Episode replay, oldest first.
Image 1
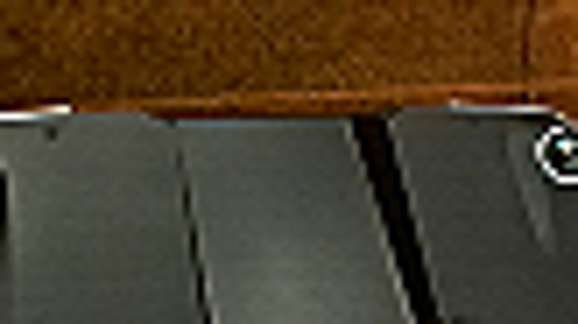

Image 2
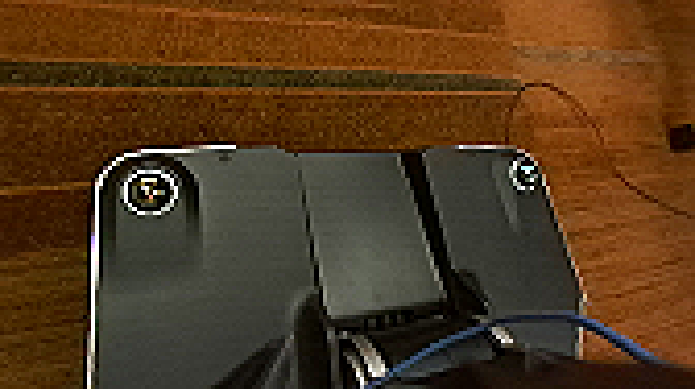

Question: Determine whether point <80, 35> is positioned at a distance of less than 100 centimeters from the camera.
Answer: Yes

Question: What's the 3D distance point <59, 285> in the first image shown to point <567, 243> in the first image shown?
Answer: 45.1 centimeters

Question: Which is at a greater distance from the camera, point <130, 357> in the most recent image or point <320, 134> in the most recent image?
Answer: Point <320, 134> in the most recent image

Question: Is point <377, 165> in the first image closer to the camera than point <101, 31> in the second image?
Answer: Yes

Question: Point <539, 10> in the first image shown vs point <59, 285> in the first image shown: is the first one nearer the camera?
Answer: No

